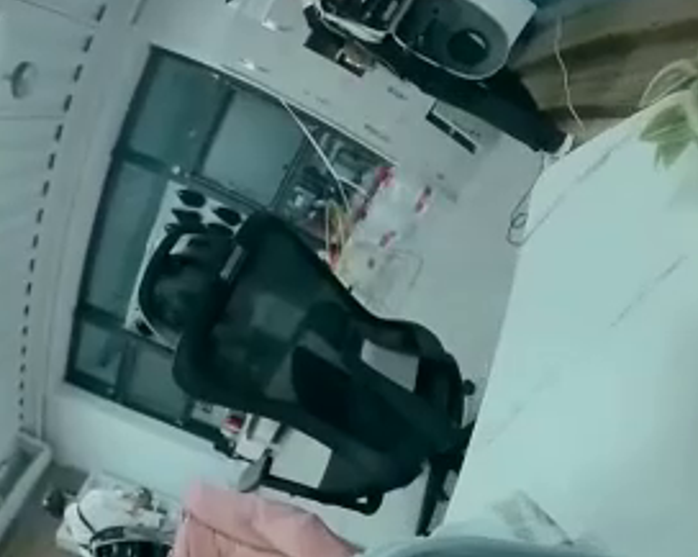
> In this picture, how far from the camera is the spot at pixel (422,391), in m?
approx. 0.914 m
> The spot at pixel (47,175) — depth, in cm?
approx. 286.0 cm
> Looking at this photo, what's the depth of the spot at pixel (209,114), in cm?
approx. 326.5 cm
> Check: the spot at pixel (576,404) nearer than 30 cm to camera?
yep
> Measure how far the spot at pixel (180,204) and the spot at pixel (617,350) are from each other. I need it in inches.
approx. 146.5 in
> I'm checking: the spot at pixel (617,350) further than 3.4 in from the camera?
yep
